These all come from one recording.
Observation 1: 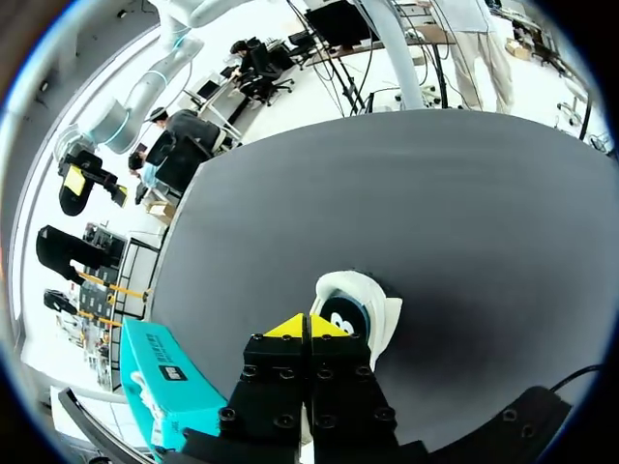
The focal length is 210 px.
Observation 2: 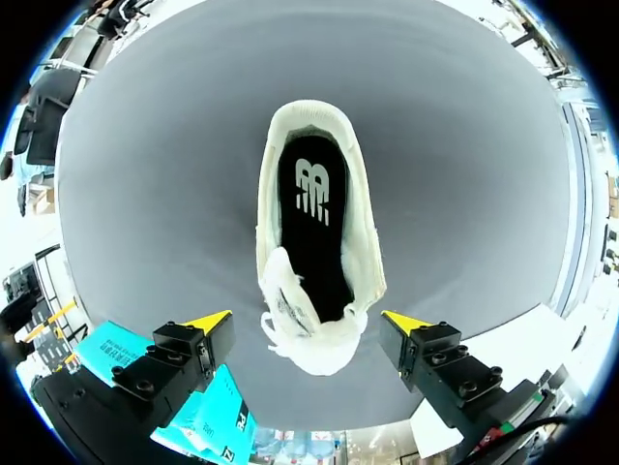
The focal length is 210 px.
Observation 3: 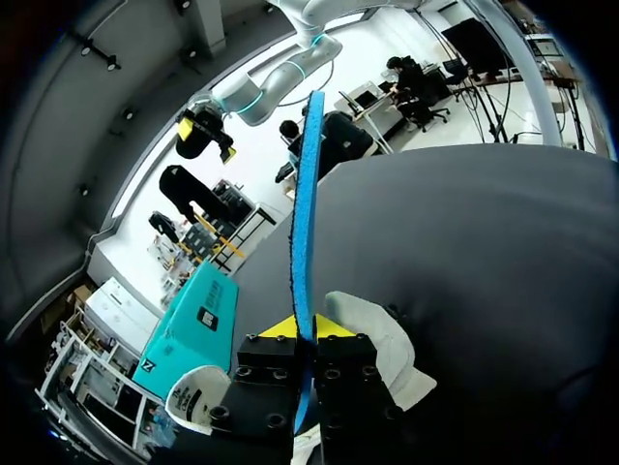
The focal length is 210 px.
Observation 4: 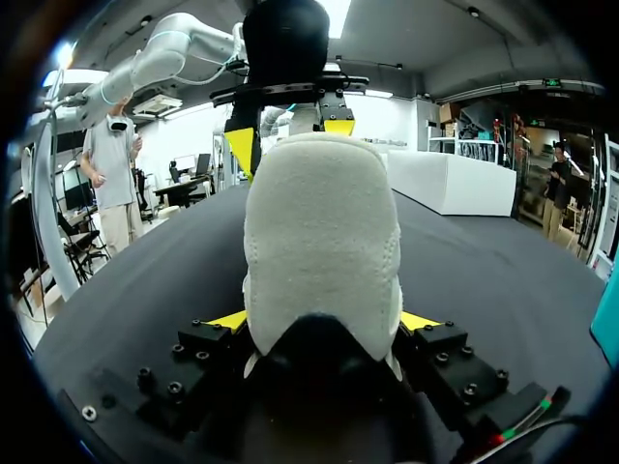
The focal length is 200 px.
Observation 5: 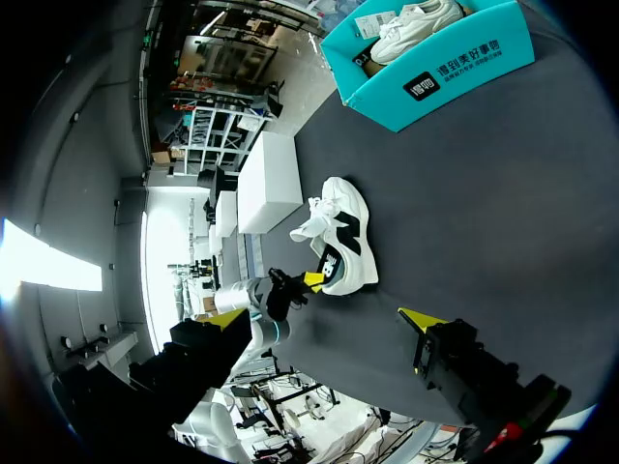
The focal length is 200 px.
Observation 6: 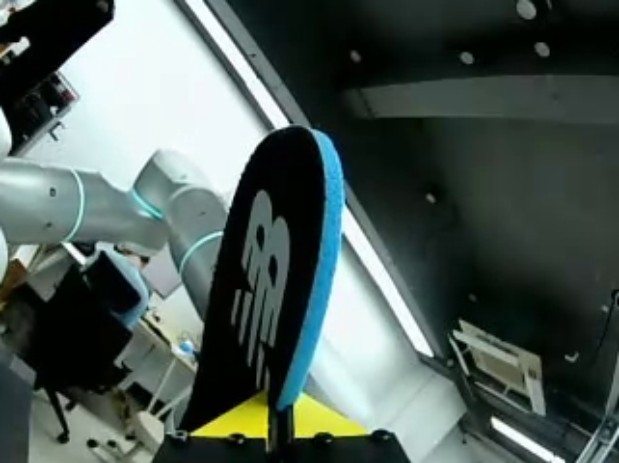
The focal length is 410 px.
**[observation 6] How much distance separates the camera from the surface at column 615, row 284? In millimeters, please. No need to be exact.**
2354

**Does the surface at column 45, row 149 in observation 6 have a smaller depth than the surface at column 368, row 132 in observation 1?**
no

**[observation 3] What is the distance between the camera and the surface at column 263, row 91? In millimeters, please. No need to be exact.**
488

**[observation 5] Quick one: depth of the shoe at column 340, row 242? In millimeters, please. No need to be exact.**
421

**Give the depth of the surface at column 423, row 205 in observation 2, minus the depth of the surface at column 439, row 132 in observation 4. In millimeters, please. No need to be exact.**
-3719

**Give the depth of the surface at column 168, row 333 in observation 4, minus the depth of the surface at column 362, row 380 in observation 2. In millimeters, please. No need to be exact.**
-164

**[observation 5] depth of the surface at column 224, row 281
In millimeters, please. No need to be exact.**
2223

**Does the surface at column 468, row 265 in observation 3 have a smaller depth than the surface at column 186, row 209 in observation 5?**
yes

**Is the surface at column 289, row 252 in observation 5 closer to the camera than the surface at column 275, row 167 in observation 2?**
no

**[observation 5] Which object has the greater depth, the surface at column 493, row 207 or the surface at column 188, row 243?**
surface at column 188, row 243

